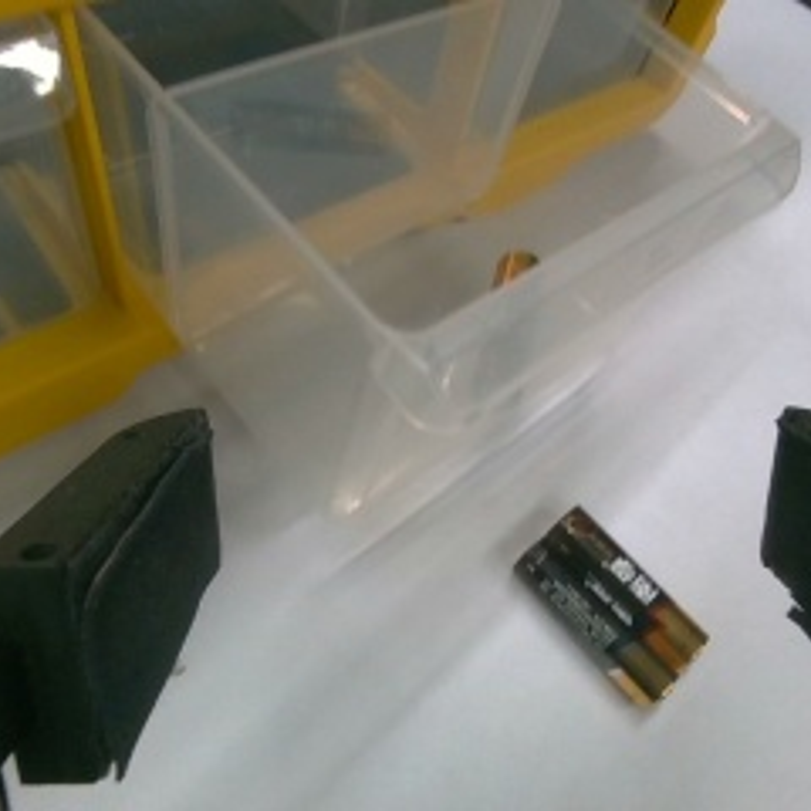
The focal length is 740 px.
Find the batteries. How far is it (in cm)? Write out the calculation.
Location: (616, 630)
Edges: (541, 536), (679, 680)
Size in pixels = √((679 − 541)² + (680 − 536)²) = 199 px
Physical size ≈ 5.0 cm
Depth = focal length × physical size / size in pixels = 740 × 5.0 / 199 = 18.6 cm
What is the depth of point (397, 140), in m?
0.194
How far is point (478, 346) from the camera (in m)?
0.111
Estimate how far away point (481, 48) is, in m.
0.185
